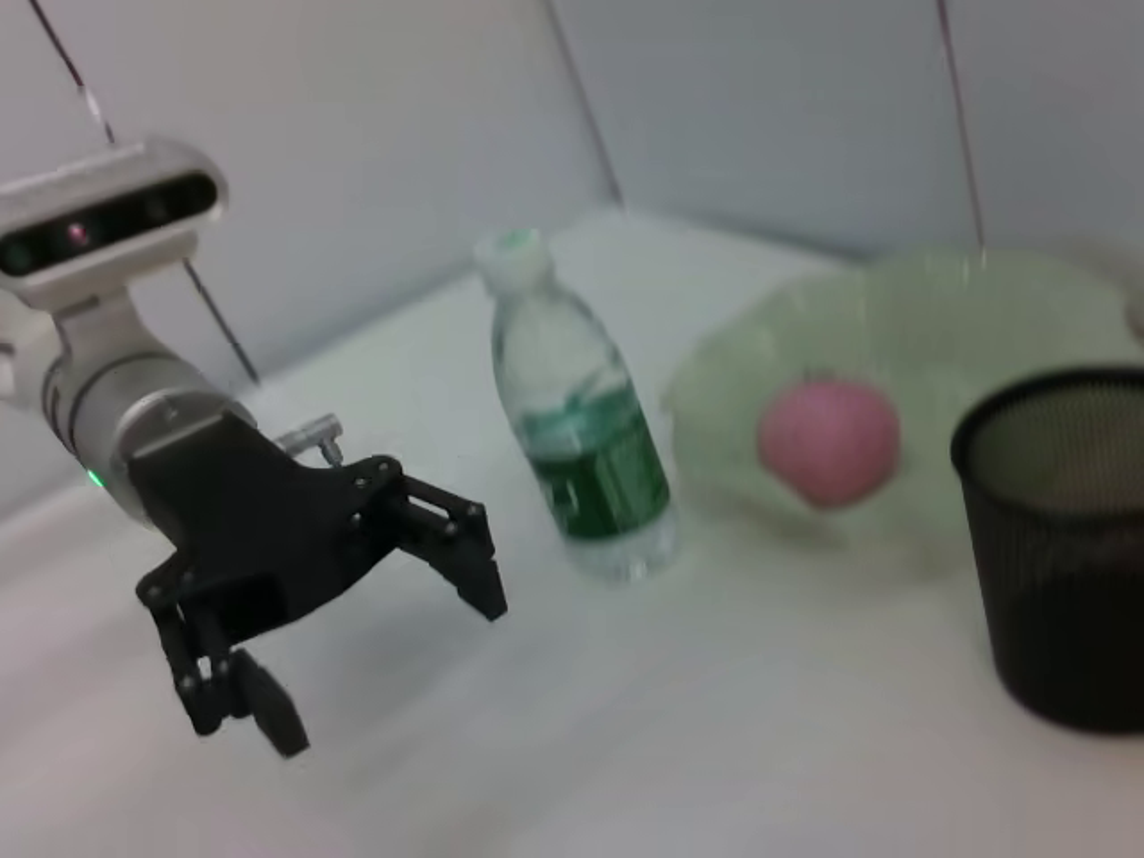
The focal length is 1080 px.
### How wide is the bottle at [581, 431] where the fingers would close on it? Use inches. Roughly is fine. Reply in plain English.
For the bottle at [581, 431], the width is 2 in.

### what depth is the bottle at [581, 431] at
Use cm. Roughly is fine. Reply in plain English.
The bottle at [581, 431] lies at roughly 48 cm from the camera.

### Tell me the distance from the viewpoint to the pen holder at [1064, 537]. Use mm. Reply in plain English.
The pen holder at [1064, 537] sits 330 mm from the camera.

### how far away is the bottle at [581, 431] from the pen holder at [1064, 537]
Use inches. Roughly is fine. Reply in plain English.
The actual distance between the pen holder at [1064, 537] and the bottle at [581, 431] is close to 8 in.

